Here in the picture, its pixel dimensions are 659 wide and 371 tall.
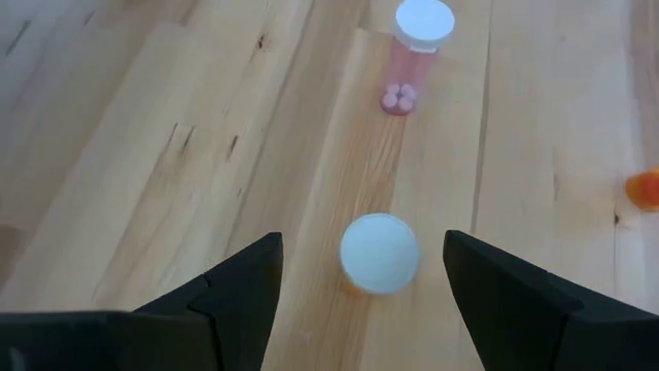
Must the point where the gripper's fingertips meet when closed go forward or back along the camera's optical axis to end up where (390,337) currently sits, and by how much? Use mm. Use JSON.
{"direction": "forward", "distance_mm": 46}

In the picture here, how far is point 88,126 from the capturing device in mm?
194

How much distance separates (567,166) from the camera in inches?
7.43

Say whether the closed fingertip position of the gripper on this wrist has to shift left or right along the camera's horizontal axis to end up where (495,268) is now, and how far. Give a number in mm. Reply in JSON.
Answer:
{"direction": "right", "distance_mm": 28}

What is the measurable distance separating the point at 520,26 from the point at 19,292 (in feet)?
1.083

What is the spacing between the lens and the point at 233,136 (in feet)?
0.632

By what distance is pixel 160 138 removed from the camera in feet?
0.627

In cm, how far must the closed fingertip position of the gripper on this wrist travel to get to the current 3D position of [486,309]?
4.1

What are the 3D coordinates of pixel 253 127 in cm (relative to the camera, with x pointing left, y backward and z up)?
(4.6, -19.5, 3.6)

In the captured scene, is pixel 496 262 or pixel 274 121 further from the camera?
pixel 274 121

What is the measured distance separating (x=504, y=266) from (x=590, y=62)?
0.214 metres

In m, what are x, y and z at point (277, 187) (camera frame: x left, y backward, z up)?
(0.030, -0.182, 0.001)

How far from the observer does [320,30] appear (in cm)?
22.2

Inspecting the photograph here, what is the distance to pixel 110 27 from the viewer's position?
8.69 inches

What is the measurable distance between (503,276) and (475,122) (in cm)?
14.5

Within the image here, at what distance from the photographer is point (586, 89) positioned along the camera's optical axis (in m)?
0.208

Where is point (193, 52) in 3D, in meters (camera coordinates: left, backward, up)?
(0.090, -0.214, 0.088)

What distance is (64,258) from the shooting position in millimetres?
166

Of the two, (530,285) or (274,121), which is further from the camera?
(274,121)

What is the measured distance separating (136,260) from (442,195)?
0.532 ft

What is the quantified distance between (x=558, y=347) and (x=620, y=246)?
6.19 inches

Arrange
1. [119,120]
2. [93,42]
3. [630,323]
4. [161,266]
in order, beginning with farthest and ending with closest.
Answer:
[93,42] > [119,120] > [161,266] > [630,323]

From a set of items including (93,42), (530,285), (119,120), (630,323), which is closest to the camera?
(630,323)

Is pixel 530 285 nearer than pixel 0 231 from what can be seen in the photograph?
Yes

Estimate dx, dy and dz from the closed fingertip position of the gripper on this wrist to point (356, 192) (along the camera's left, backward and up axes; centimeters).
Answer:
(-0.3, -7.2, 1.7)

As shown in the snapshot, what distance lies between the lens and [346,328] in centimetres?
15.7
